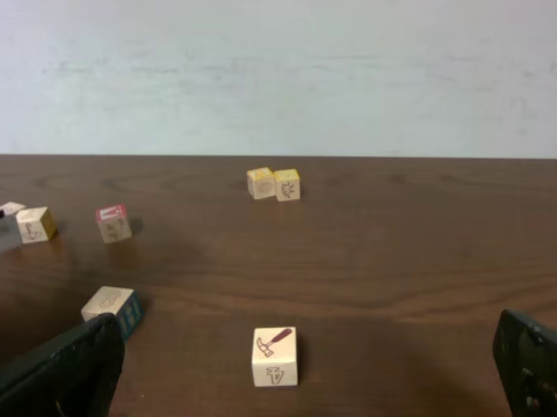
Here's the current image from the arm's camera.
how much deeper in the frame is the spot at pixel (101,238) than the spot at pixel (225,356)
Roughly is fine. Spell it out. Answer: fifteen centimetres
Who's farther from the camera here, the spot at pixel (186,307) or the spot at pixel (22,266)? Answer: the spot at pixel (22,266)
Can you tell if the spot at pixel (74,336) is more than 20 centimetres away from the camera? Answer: no
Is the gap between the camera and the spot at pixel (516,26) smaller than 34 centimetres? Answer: no
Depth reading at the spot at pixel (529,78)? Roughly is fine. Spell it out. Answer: fifty centimetres
